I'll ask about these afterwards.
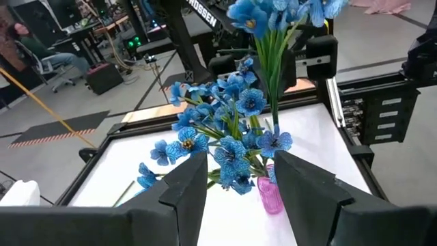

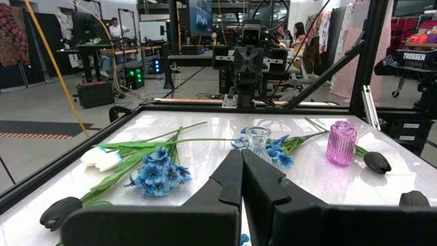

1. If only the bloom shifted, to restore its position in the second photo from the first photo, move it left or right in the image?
Left
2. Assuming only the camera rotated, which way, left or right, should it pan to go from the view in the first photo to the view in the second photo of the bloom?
Right
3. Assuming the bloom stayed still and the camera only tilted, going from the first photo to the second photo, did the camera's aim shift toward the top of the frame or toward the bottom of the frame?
Toward the top of the frame
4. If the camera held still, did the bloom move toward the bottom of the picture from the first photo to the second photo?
Yes
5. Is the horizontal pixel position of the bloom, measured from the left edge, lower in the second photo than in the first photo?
Yes
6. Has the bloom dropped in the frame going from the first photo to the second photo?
Yes
